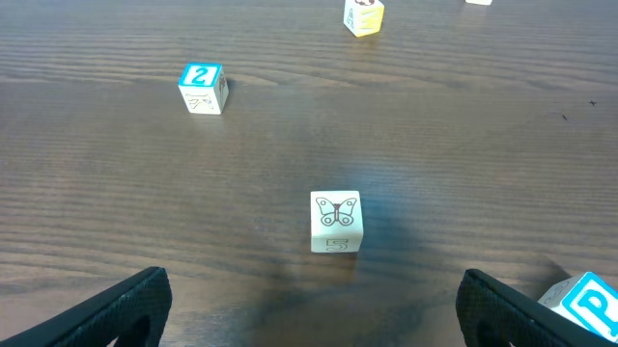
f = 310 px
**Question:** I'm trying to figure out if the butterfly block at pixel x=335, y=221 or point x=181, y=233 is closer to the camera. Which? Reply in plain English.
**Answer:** That's the butterfly block at pixel x=335, y=221.

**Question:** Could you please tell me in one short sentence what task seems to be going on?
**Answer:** The gripper seems to be getting ready to pick up a small block.

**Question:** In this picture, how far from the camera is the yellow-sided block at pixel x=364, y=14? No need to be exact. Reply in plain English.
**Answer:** The depth is 32 centimetres.

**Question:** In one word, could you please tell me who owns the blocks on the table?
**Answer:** Unknown

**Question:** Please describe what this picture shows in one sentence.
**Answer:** Several small blocks with printed symbols are scattered on a dark wood-grain surface, with the two dark fingers of a gripper at the bottom edge.

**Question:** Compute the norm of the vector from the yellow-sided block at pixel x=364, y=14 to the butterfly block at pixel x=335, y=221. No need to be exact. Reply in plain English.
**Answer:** Somewhere around 24 centimetres.

